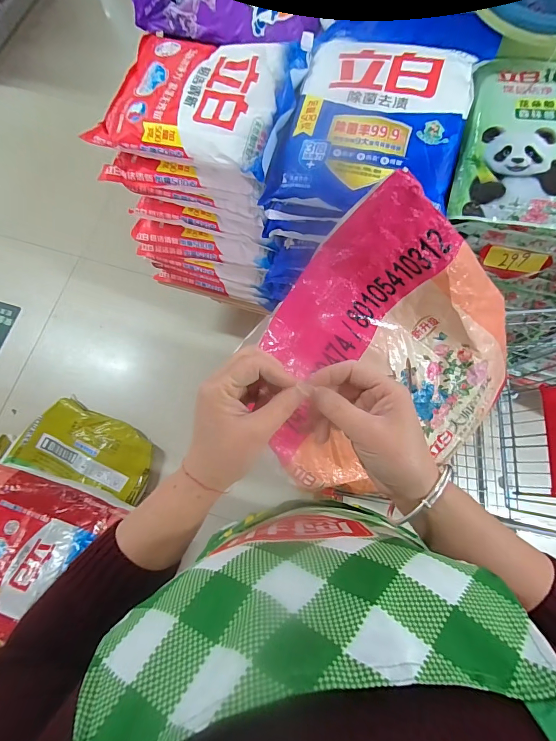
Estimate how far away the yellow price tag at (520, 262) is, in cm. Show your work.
Edges: (478, 255), (551, 267)
Real span: about 15.6 cm
Apparent span = sqrt((551 - 478)^2 + (267 - 255)^2) = 74 px
Focal length: about 370 px
Depth = focal length * real span / apparent span = 370 * 15.6 / 74 = 78.0 cm
